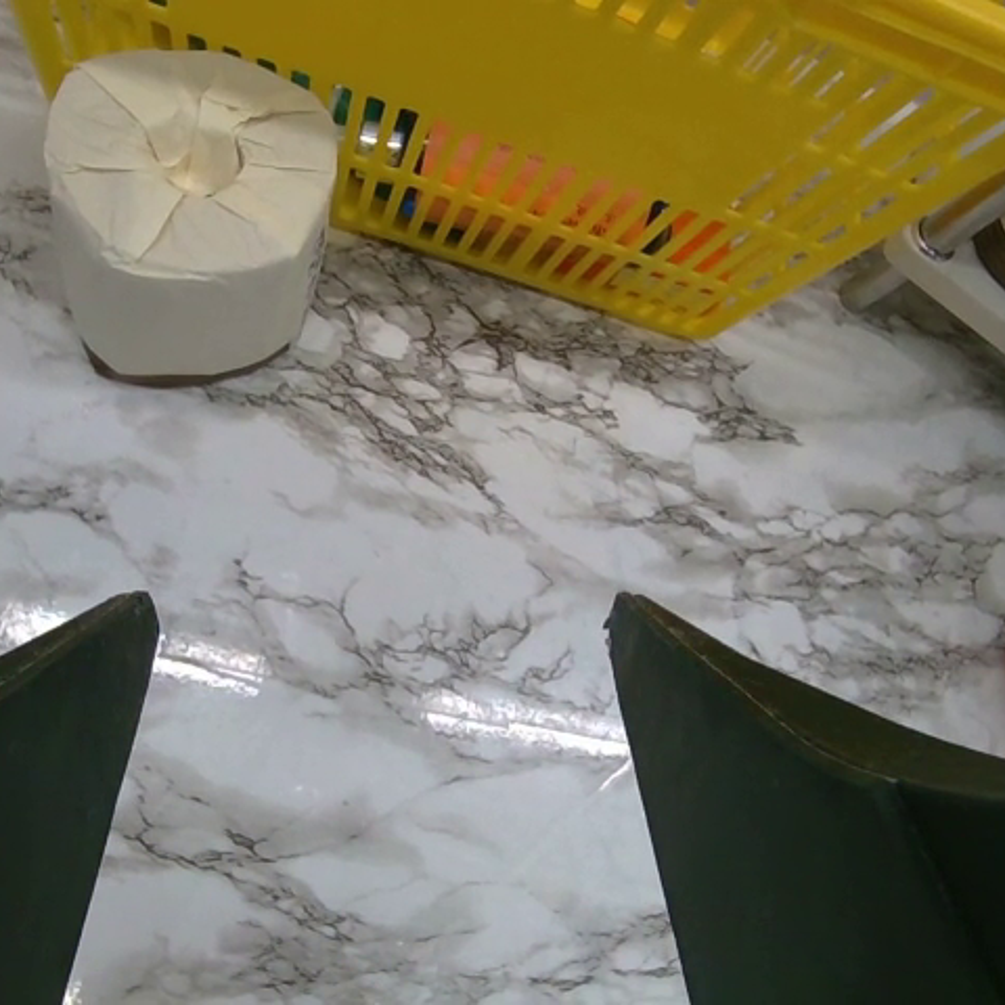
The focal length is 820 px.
Jaw opening for the cream paper-wrapped cylindrical roll? Round it. Answer in a sentence. For the cream paper-wrapped cylindrical roll, the width is 0.10 m.
What depth would a depth sensor at the camera report for the cream paper-wrapped cylindrical roll? Round it. Answer in a sentence. The cream paper-wrapped cylindrical roll sits 0.32 m from the camera.
The yellow basket — depth? Round it. Answer in a sentence. The distance between the lens and the yellow basket is 0.35 m.
The yellow basket at (656,162) from the cream paper-wrapped cylindrical roll at (191,162), distance? Round it. Answer in a sentence. The distance of the yellow basket at (656,162) from the cream paper-wrapped cylindrical roll at (191,162) is about 0.19 m.
